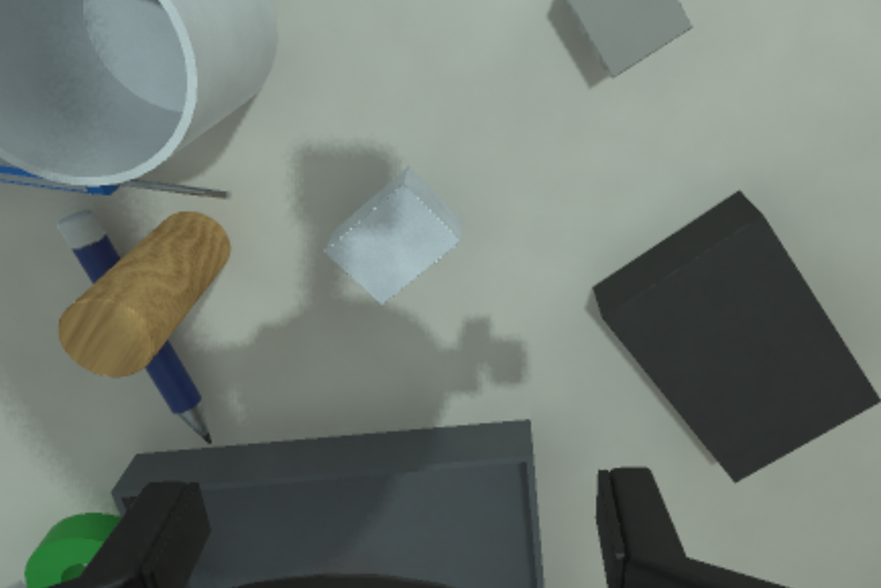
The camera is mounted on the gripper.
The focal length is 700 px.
How far left or right of the fingertips is the cylinder in cm? Roughly is fine.

I'd say 12 centimetres left.

Report the horizontal and vertical correction that brings the gripper in line with the tray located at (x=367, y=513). In cm, please. Roughly is fine.

6 centimetres left and 22 centimetres down should do it.

The box located at (x=735, y=338), left of the hand or right of it?

I'm going with right.

